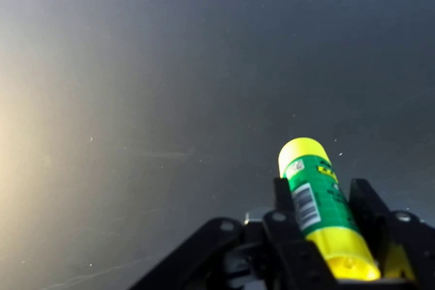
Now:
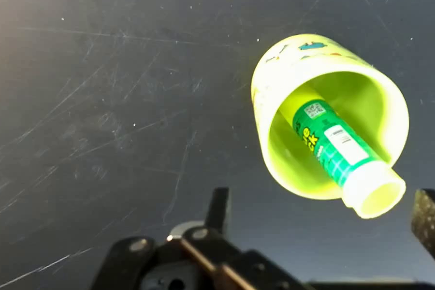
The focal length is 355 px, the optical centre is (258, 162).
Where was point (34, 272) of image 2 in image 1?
out of view
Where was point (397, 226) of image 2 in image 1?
out of view
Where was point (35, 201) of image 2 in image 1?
out of view
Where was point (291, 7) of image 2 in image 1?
out of view
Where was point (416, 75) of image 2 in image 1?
out of view
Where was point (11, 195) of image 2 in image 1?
out of view
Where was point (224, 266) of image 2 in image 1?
on the gripper
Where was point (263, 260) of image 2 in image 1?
on the gripper
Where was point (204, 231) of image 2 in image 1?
on the gripper
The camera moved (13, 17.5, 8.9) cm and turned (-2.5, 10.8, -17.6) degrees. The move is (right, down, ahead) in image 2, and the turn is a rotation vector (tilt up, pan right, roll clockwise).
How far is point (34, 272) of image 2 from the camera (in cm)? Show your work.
In image 1: out of view, so can't triangulate
Estimated depth ≈ 36.1 cm
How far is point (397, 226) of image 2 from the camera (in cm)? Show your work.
In image 1: out of view, so can't triangulate
Estimated depth ≈ 37.4 cm
